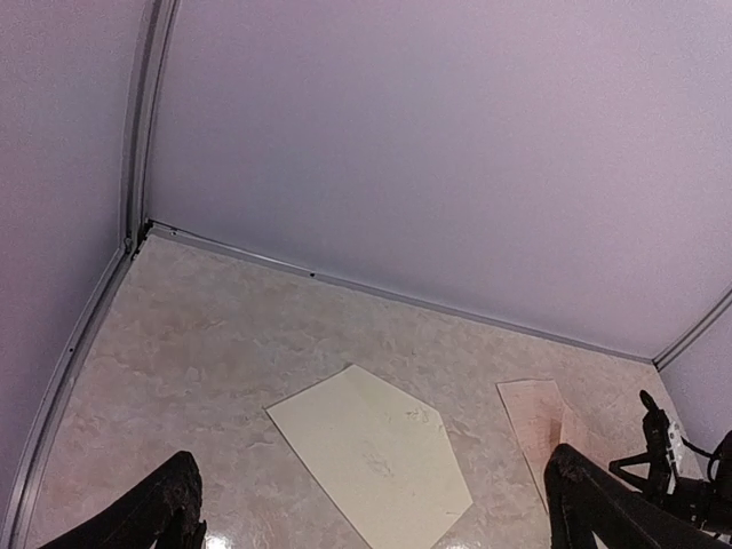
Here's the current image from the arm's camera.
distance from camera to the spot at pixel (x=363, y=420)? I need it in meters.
The spot at pixel (x=363, y=420) sits about 0.433 m away.

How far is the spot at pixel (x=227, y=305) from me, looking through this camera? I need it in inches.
I'd estimate 18.6 in.

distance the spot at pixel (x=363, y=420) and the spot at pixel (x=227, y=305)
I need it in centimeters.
They're about 21.1 cm apart.

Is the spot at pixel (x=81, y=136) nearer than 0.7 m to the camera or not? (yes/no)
Yes.

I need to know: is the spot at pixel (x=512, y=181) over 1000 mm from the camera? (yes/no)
No.

